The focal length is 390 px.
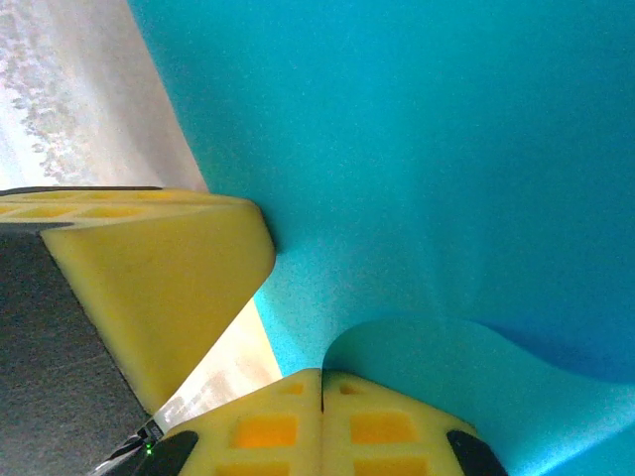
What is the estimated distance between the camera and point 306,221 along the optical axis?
78 mm

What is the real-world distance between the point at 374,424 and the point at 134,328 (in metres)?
0.045

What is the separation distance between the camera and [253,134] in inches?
3.14

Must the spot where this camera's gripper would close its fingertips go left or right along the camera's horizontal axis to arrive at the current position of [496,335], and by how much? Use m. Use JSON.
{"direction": "right", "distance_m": 0.025}

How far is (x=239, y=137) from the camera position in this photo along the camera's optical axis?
0.084 meters

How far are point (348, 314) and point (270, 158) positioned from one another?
3.5 centimetres

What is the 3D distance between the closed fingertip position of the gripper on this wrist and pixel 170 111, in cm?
8.2

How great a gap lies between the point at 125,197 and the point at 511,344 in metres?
0.086

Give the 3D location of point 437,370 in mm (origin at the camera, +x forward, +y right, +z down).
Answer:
(67, 20, 22)

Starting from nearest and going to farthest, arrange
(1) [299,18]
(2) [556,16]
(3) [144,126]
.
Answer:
(2) [556,16], (1) [299,18], (3) [144,126]

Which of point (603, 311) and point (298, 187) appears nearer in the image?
point (603, 311)

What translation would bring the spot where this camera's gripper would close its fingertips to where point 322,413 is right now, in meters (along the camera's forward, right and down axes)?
(-0.024, 0.000, -0.005)

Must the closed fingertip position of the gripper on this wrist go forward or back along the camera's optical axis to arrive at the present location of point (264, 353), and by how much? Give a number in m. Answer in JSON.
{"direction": "forward", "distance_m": 0.027}

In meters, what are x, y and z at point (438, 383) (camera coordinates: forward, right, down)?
(0.068, 0.021, 0.025)

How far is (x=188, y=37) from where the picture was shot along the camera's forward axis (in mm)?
84

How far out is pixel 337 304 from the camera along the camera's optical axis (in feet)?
0.264

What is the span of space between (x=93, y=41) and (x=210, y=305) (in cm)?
10.7

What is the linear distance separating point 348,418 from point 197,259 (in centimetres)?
3.9

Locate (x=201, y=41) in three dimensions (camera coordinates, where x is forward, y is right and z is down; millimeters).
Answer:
(81, -24, -42)

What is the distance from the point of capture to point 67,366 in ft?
0.204

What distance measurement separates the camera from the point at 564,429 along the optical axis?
0.053 meters

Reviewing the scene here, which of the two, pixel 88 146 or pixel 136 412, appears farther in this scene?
pixel 88 146

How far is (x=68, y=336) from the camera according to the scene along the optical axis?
0.061 meters

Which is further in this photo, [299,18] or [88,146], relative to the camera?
[88,146]

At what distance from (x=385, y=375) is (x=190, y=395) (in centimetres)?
18.9

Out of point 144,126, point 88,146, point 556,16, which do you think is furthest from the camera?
point 88,146

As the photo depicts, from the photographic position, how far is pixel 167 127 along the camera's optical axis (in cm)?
10.9
